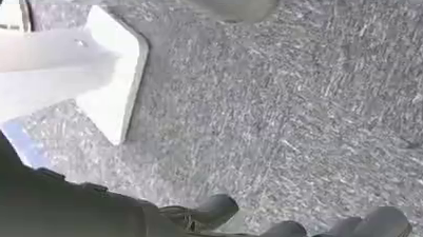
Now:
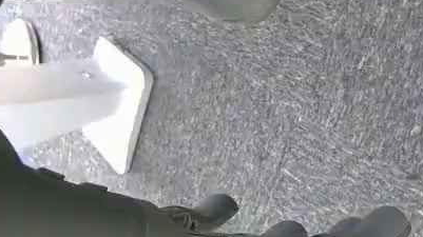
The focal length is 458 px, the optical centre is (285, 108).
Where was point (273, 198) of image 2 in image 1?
[271, 168]
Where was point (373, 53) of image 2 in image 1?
[376, 19]
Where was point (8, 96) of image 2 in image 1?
[0, 64]
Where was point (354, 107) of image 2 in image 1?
[355, 76]
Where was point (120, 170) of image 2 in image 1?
[115, 140]
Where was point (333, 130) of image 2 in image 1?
[333, 99]
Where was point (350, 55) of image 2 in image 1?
[352, 22]
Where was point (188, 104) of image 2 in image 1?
[184, 74]
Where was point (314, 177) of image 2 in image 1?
[313, 147]
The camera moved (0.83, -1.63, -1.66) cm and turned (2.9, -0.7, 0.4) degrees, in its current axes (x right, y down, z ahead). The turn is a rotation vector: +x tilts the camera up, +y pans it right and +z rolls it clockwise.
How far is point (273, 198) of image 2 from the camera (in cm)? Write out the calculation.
Match in image 1: (271, 168)
Lens distortion: small
Corrected for the turn = (271, 168) rotated by (-2.9, 0.7, -0.4) degrees = (277, 192)
Shift in y = 192 - 198 = -6 px, too small to triangulate
Depth by eye: about 98.2 cm
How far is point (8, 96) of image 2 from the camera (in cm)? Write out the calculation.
Match in image 1: (0, 64)
Lens distortion: small
Corrected for the turn = (0, 64) rotated by (-2.9, 0.7, -0.4) degrees = (8, 89)
Shift in y = 89 - 96 = -7 px, too small to triangulate
Depth by eye: about 107.1 cm
